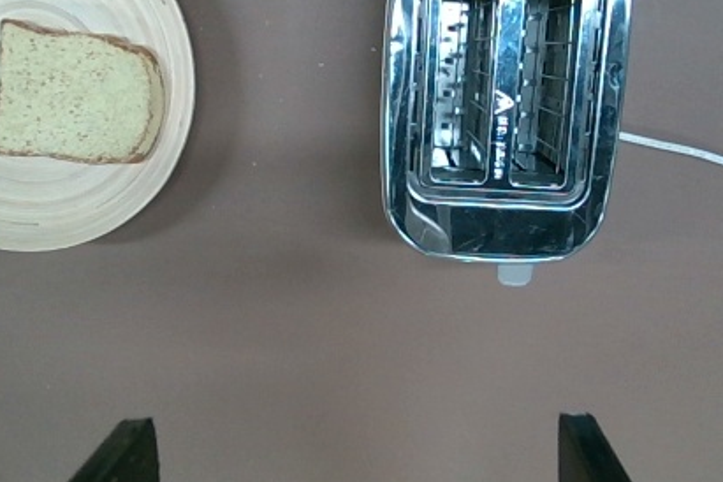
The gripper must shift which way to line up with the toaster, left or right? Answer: right
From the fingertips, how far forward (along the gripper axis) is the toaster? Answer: 28.1 centimetres
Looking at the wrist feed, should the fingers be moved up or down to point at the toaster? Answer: up
